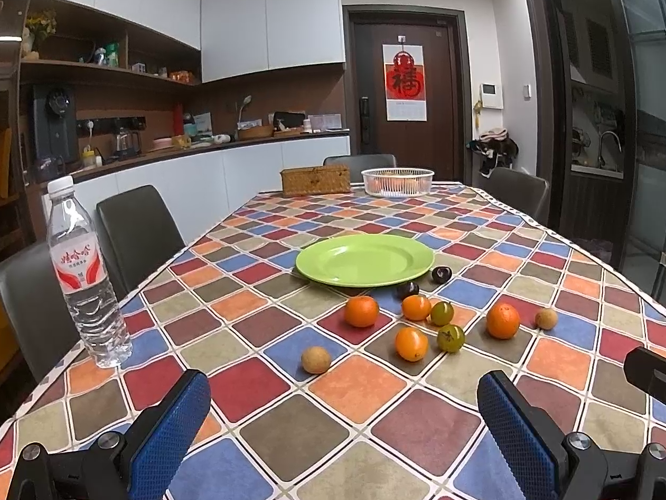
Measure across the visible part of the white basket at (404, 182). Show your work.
True span ≈ 23.3 cm
Opposite edges: (363, 183), (432, 181)
Span in the image = √((432 - 363)² + (183 - 181)²) = 69 px
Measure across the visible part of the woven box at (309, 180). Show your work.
True span ≈ 24.2 cm
Opposite edges: (282, 183), (349, 178)
Span in the image = √((349 - 282)² + (183 - 178)²) = 67 px
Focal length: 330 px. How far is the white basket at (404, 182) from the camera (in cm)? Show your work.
Distance = focal length × true span / span in the image = 330 × 23.3 / 69 = 111.4 cm
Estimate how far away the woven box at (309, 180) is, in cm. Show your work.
Distance = focal length × true span / span in the image = 330 × 24.2 / 67 = 119.2 cm
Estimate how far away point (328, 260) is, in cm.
53.9
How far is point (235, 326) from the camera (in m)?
0.376
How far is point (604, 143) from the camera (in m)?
2.032
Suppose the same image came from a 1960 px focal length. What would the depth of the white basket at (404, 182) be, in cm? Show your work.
Distance = focal length × true span / span in the image = 1960 × 23.3 / 69 = 661.9 cm
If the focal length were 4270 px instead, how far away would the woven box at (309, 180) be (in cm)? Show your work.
Distance = focal length × true span / span in the image = 4270 × 24.2 / 67 = 1542.3 cm
